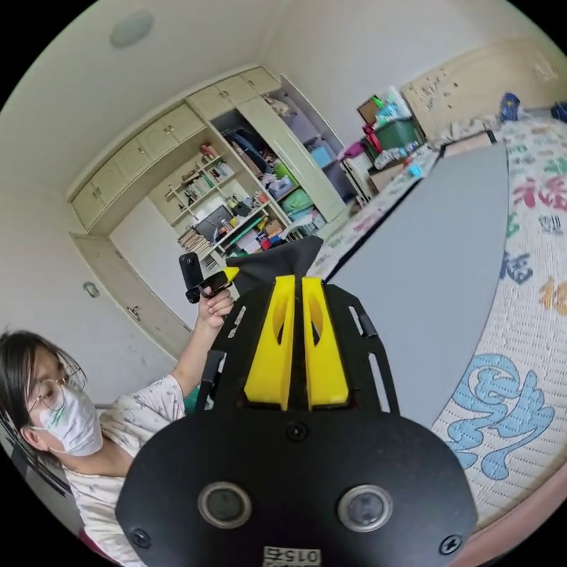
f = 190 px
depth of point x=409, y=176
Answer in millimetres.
I'd say 1136 millimetres.

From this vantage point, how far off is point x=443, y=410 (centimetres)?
Close to 20.0 centimetres.

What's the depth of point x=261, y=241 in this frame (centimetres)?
That's 324.8 centimetres.

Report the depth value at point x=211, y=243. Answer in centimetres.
The camera is 283.7 centimetres from point x=211, y=243.

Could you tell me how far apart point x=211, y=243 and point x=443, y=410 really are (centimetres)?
approx 307.6 centimetres

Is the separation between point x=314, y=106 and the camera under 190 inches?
Yes.

